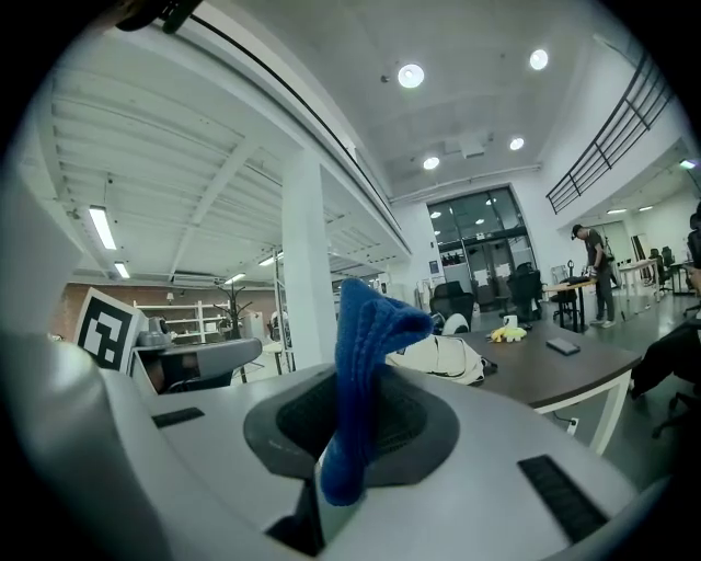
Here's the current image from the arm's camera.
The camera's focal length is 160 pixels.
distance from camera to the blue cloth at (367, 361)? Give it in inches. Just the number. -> 3.4
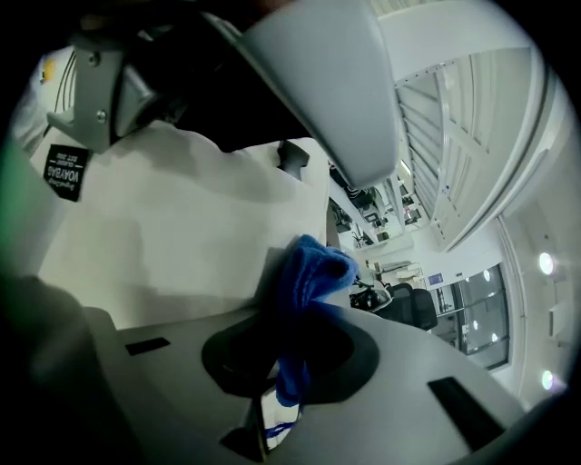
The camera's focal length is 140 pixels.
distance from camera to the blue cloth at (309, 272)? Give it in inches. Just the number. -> 3.7
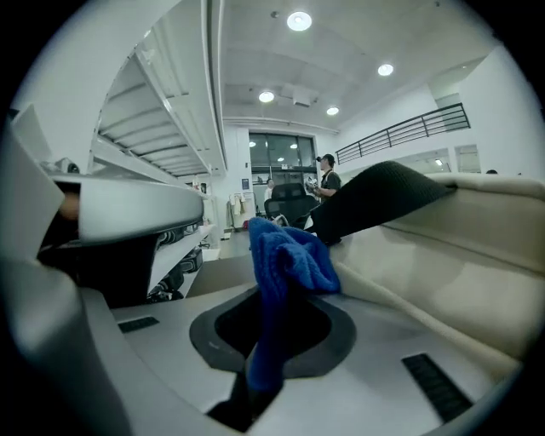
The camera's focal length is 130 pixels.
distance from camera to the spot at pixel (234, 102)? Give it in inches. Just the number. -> 161.3
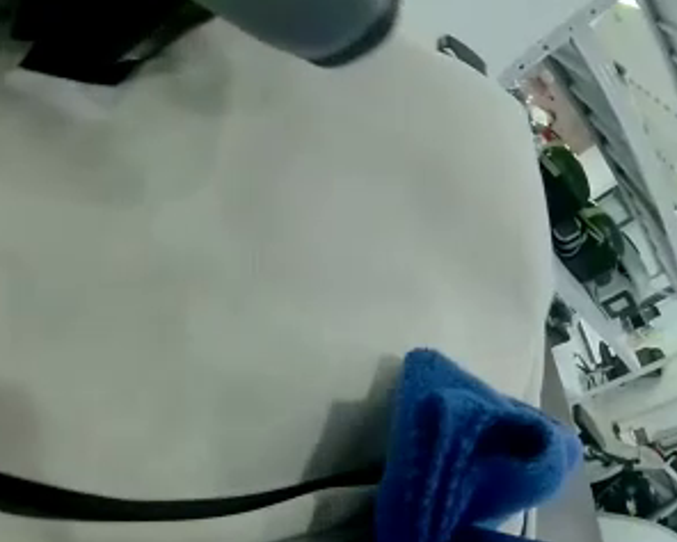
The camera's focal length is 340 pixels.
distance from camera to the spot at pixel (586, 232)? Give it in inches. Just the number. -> 42.1
